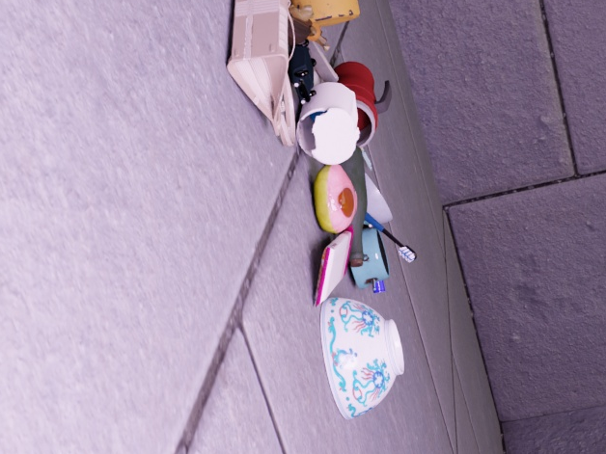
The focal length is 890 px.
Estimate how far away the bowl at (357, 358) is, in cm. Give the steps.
Edges: (339, 297), (361, 416)
Real size across the line of sight ~ 14.4 cm
Apparent size = sqrt((361 - 339)**2 + (416 - 297)**2) = 121 px
Distance = focal length * real size / apparent size = 890 * 14.4 / 121 = 105.9 cm
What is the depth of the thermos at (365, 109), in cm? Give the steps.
Edges: (342, 62), (368, 143)
Real size across the line of sight ~ 13.1 cm
Apparent size = sqrt((368 - 342)**2 + (143 - 62)**2) = 85 px
Distance = focal length * real size / apparent size = 890 * 13.1 / 85 = 137.2 cm
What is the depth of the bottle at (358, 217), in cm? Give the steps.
Edges: (355, 148), (361, 266)
Real size across the line of sight ~ 16.5 cm
Apparent size = sqrt((361 - 355)**2 + (266 - 148)**2) = 118 px
Distance = focal length * real size / apparent size = 890 * 16.5 / 118 = 124.4 cm
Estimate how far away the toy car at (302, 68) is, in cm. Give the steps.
Edges: (304, 42), (302, 103)
Real size across the line of sight ~ 8.1 cm
Apparent size = sqrt((304 - 302)**2 + (103 - 42)**2) = 61 px
Distance = focal length * real size / apparent size = 890 * 8.1 / 61 = 118.2 cm
